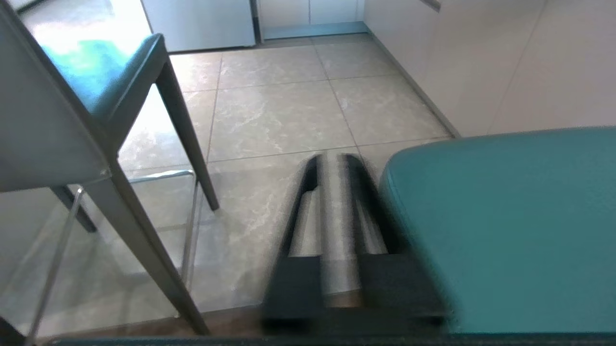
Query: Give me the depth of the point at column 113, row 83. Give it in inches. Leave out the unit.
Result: 18.3
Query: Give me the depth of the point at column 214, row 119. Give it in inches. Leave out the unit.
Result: 55.5
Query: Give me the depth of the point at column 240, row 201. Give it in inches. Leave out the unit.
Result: 41.9
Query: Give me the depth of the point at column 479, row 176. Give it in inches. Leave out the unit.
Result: 9.8
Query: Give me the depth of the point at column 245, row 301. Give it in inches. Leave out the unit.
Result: 32.0
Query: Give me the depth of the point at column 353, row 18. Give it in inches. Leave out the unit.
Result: 80.2
